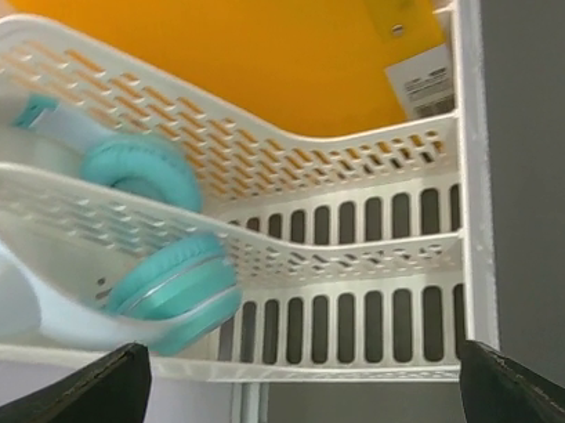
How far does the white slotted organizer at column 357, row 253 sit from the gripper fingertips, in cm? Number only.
23
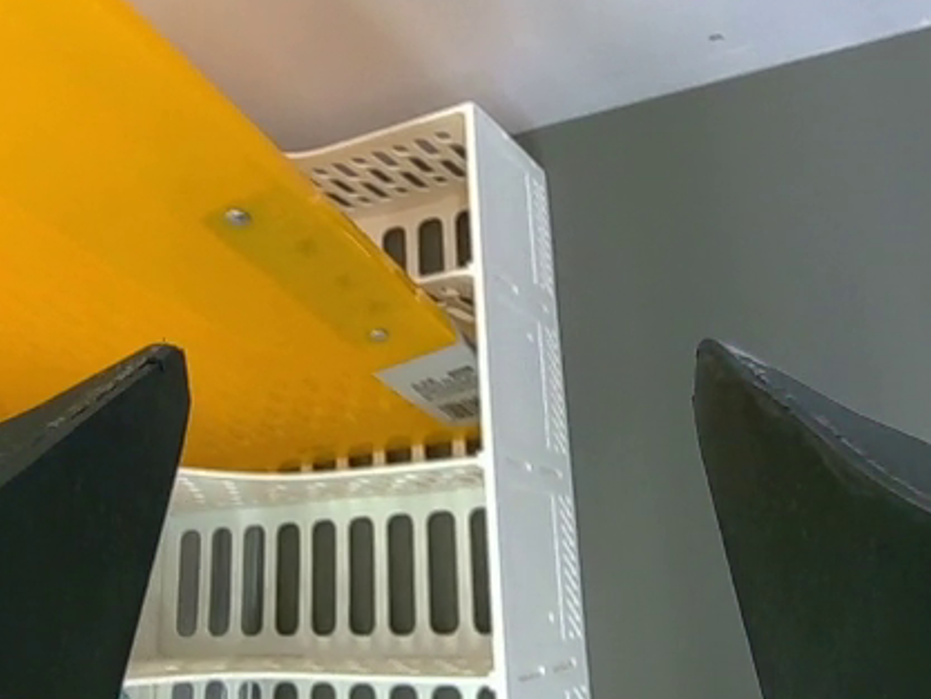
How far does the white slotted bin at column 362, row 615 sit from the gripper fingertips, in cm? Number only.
34
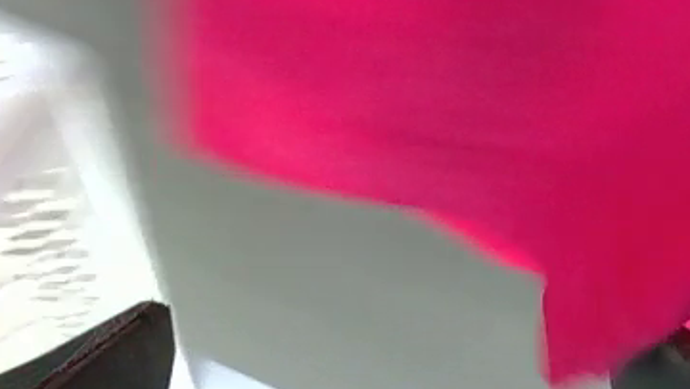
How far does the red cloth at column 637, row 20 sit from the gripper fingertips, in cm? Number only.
7
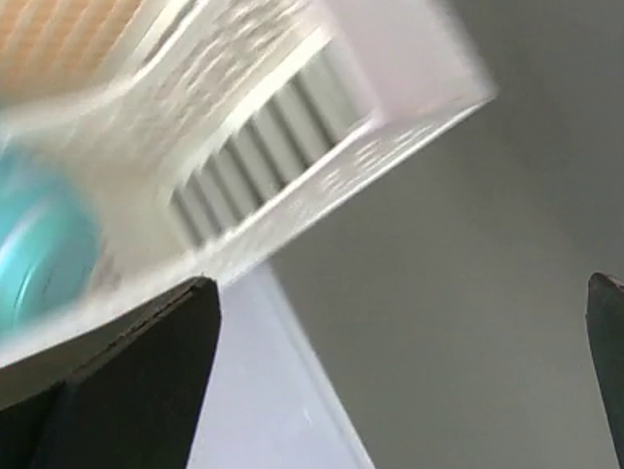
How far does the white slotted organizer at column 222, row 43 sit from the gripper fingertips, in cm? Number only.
18
